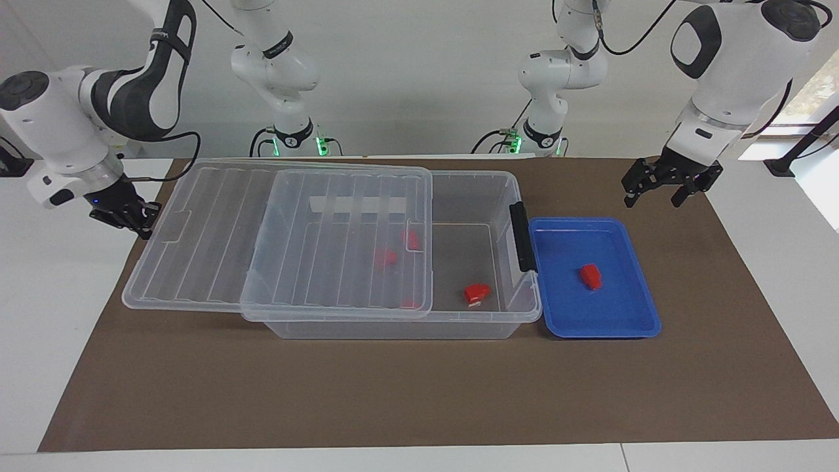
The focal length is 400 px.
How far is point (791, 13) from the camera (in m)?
0.472
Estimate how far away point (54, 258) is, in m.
1.009
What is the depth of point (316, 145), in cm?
134.3
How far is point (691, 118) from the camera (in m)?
0.582
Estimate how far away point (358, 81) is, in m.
1.717
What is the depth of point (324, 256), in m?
0.827
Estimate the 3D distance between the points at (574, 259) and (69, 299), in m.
1.229
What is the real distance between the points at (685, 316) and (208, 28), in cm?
180.9
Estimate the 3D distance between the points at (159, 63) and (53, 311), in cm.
68.2
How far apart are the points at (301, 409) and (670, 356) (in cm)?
81.0
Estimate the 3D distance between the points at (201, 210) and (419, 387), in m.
0.605
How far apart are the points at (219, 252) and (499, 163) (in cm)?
82.4
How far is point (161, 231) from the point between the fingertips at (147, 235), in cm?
5.6
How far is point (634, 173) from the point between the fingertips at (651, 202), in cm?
10.4
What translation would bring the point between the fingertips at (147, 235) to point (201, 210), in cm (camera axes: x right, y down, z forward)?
9.8, -5.4, 2.8
